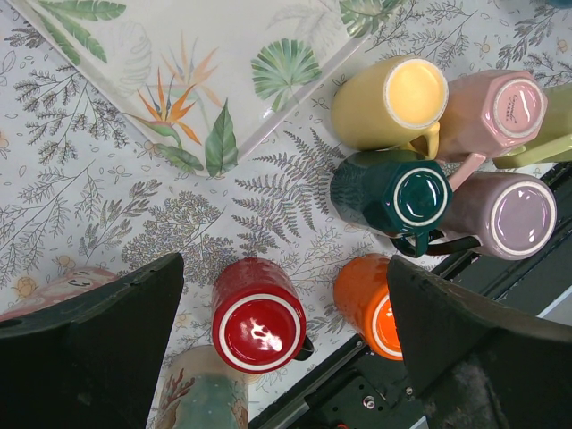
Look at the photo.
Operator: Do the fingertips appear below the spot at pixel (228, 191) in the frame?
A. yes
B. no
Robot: A
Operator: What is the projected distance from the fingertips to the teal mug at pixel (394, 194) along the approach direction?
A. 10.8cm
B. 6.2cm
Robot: A
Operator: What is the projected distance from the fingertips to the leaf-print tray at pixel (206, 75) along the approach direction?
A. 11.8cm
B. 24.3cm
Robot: B
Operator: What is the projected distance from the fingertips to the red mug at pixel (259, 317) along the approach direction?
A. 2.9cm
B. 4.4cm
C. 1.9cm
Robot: B
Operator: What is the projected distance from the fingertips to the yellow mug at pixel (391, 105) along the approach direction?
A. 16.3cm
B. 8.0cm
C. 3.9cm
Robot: A
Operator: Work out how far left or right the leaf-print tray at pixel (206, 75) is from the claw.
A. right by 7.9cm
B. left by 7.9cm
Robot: B
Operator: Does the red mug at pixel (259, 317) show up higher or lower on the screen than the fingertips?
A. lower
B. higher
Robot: A
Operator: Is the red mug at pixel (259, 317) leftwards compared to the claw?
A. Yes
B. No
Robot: A
